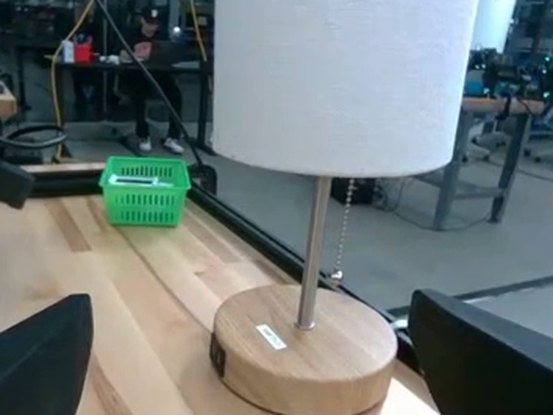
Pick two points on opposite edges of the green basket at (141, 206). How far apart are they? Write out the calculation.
Real size ≈ 10.1 cm
Edge pixels: (103, 189), (184, 194)
Apparent size = √((184 − 103)² + (194 − 189)²) = 81 px
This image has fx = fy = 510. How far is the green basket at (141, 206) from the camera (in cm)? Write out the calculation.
Distance = focal length × real size / apparent size = 510 × 10.1 / 81 = 63.6 cm
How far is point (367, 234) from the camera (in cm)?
313.9
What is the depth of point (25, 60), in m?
4.300
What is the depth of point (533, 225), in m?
3.494
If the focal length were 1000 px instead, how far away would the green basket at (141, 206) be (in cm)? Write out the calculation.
Distance = focal length × real size / apparent size = 1000 × 10.1 / 81 = 124.7 cm
